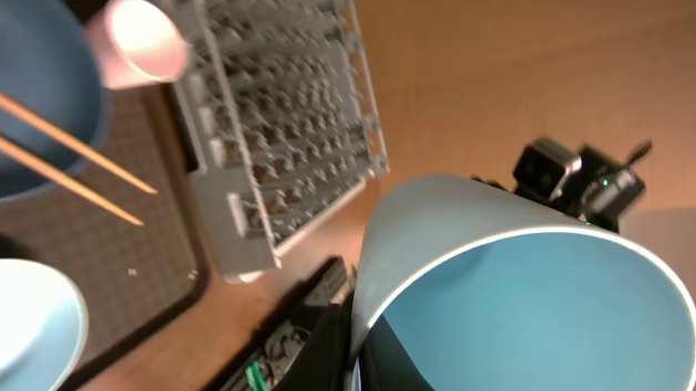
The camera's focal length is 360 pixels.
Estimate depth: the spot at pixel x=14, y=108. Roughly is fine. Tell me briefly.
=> Somewhere near 30 centimetres.
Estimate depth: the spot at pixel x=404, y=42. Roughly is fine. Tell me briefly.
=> Somewhere near 93 centimetres.
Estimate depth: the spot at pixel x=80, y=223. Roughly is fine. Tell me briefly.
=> Somewhere near 35 centimetres.
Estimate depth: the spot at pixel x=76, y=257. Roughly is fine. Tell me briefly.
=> Somewhere near 35 centimetres.
